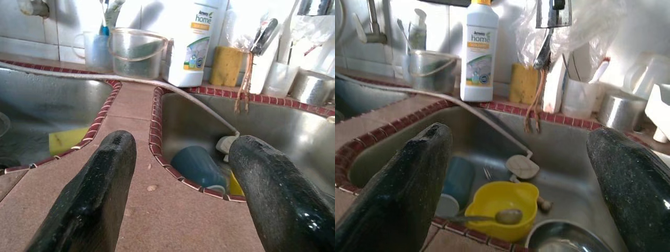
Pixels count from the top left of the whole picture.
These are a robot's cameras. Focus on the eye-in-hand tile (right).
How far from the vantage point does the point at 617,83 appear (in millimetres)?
481

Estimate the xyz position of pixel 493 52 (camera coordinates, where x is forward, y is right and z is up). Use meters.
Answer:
(0.467, -0.023, 0.155)

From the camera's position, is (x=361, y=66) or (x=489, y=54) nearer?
(x=489, y=54)

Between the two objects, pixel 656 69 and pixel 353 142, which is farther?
pixel 656 69

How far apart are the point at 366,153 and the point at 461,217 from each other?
16.7 cm

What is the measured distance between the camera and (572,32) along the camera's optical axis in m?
0.350

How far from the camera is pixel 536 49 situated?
43.2 centimetres

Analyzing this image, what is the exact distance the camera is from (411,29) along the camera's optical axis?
50.1 centimetres

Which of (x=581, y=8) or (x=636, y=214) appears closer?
(x=636, y=214)

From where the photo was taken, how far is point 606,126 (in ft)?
1.477

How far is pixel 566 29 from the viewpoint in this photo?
1.129ft

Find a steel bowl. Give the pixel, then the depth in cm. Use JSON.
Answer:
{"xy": [564, 238], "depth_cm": 35.7}

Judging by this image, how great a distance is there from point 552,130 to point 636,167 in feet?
1.358

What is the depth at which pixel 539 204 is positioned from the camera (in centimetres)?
43.6

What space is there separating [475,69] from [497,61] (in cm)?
9.7

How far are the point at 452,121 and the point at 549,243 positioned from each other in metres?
0.318

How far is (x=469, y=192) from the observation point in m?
0.385

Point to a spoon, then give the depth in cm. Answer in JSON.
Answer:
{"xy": [510, 216], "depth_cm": 36.1}

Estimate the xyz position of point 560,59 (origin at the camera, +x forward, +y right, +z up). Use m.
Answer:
(0.437, 0.117, 0.130)
